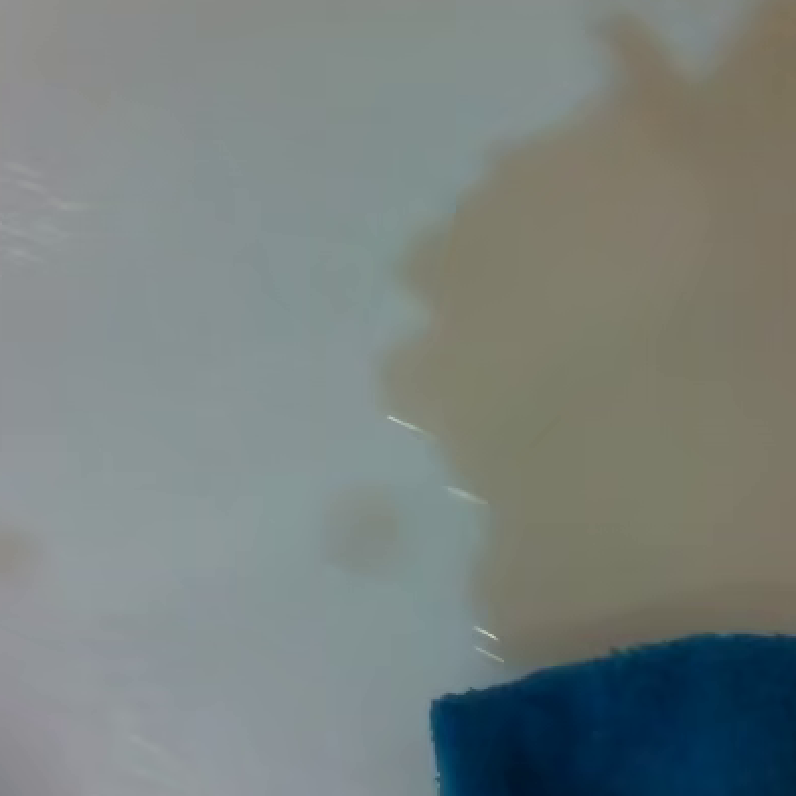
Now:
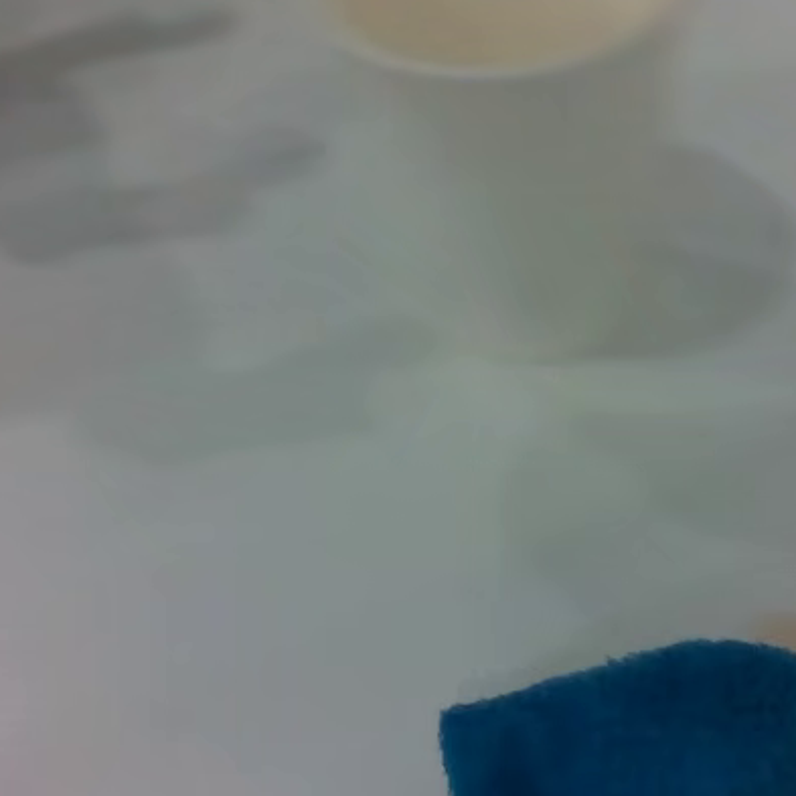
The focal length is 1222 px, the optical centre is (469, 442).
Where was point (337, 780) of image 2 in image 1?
[329, 110]
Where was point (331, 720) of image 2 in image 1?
[327, 53]
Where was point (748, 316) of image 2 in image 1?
out of view
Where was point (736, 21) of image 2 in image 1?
out of view
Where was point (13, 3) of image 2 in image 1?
out of view
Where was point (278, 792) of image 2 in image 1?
[273, 116]
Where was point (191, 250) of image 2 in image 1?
out of view
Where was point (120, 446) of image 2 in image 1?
out of view
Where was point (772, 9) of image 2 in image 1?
out of view
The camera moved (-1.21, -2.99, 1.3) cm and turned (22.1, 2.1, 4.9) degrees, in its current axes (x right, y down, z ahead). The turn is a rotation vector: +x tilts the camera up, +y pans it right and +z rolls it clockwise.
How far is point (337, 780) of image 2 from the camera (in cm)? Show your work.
In image 1: (329, 110)
Lens distortion: small
Corrected for the turn = (329, 110) rotated by (-22.1, -2.1, -4.9) degrees = (280, 604)
Parallax in y = 604 - 780 = -176 px
Pixels from centre = 604 - 442 = 162 px
Depth = (focal length * move down - pixels from centre * move ahead) / parallax = (1222 * (-2.99) - 162 * 1.3) / (-176) = (-3653.78 - 210.6) / (-176) = -3864.38 / (-176) = 22.0 cm
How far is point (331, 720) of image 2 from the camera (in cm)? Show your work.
In image 1: (327, 53)
Lens distortion: small
Corrected for the turn = (327, 53) rotated by (-22.1, -2.1, -4.9) degrees = (276, 551)
Parallax in y = 551 - 720 = -169 px
Pixels from centre = 551 - 442 = 109 px
Depth = (focal length * move down - pixels from centre * move ahead) / parallax = (1222 * (-2.99) - 109 * 1.3) / (-169) = (-3653.78 - 141.7) / (-169) = -3795.48 / (-169) = 22.5 cm
